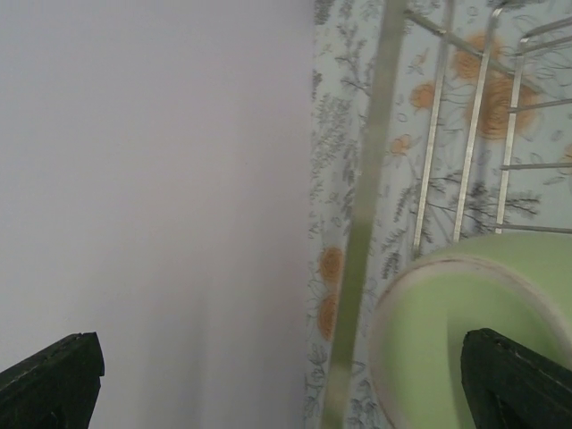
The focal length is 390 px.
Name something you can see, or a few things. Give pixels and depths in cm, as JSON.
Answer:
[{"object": "cup", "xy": [508, 312], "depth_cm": 9.1}]

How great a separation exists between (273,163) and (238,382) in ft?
0.566

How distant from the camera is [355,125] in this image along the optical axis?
1.040 feet

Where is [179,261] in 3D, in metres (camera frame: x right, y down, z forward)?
(-0.072, 0.032, 0.259)

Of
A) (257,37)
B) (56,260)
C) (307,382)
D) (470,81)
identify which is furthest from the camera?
(257,37)

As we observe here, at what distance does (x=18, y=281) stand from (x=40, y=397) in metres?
0.157

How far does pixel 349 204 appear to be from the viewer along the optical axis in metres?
0.309

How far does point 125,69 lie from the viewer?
25.2 centimetres

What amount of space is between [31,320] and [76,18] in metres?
0.183

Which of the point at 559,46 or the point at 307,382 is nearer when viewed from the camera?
the point at 559,46

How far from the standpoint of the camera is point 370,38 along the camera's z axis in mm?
321

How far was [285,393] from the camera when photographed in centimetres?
30.1

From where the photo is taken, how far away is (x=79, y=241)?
220 mm

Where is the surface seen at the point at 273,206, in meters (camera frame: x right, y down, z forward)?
(-0.010, -0.007, 0.320)

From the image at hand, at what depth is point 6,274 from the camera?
19.4 cm

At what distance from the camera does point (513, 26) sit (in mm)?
233

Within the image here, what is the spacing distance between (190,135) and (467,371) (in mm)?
236

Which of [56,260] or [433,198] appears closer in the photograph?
[56,260]
